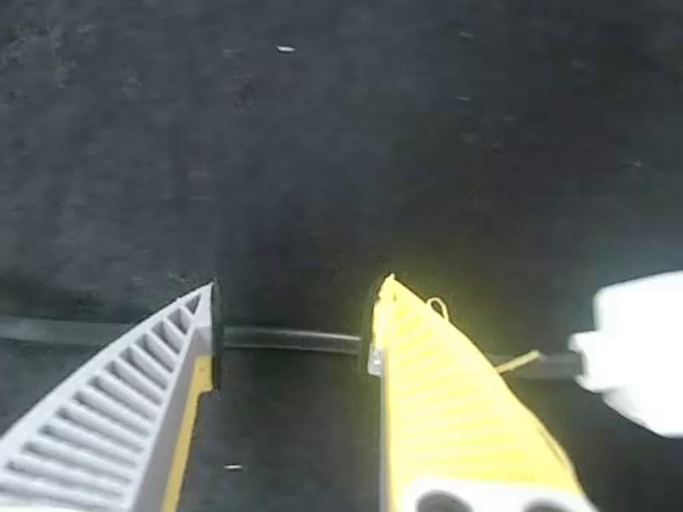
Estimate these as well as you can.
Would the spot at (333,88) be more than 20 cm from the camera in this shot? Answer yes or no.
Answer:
No
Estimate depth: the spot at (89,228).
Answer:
13 cm
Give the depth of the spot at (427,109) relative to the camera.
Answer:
14 cm
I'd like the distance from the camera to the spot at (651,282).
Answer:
14 cm
